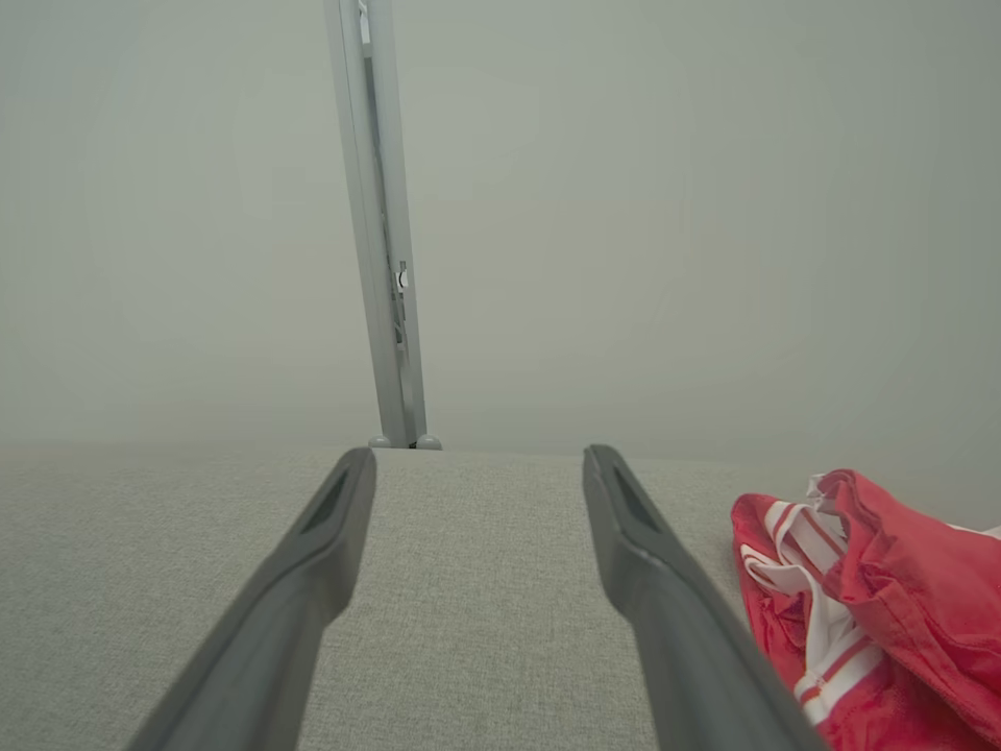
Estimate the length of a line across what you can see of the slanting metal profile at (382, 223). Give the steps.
Actual span: about 7.2 cm
Endpoints: (353, 227), (407, 221)
Apparent span = sqrt((407 - 353)^2 + (227 - 221)^2) = 54 px
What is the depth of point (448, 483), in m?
0.40
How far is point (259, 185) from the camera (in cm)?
67.5
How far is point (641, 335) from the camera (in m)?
0.65
